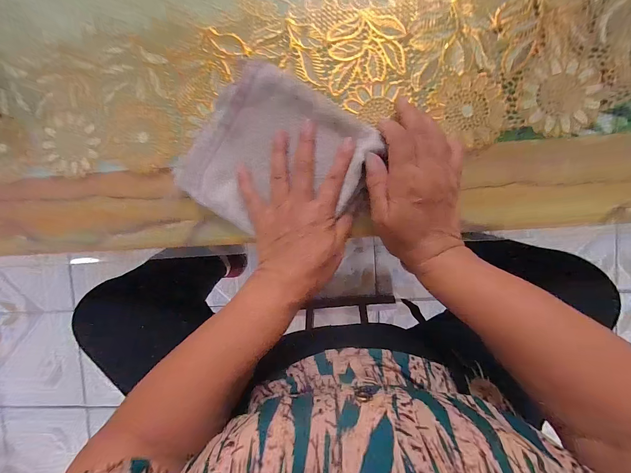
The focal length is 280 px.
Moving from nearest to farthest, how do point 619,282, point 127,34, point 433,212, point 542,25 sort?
point 433,212
point 542,25
point 127,34
point 619,282

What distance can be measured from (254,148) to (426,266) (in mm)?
207

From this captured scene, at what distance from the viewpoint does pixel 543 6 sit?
27.8 centimetres

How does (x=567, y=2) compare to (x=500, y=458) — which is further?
(x=567, y=2)

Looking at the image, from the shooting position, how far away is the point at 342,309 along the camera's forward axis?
2.458ft

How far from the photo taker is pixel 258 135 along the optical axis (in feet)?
0.956

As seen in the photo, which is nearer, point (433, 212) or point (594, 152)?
point (433, 212)

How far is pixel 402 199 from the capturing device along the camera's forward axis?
0.820 feet

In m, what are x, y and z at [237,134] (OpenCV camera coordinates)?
(-0.081, -0.105, 0.292)

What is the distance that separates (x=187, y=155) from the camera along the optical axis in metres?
0.307

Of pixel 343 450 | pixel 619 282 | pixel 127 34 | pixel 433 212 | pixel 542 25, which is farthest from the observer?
pixel 619 282

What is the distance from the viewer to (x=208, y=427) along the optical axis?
0.726 feet

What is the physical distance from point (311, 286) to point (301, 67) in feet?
0.755

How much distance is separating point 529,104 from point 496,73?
0.149 ft

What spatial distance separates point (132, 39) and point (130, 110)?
7.9cm

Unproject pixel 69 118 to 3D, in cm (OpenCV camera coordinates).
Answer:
(-27.9, -13.4, 32.0)

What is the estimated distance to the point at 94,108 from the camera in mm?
318

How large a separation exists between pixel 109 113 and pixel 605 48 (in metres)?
0.519

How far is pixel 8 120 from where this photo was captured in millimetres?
327

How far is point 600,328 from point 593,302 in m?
0.214

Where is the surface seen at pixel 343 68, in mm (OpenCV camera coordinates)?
(30, -178, 299)

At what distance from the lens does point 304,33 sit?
0.300 m
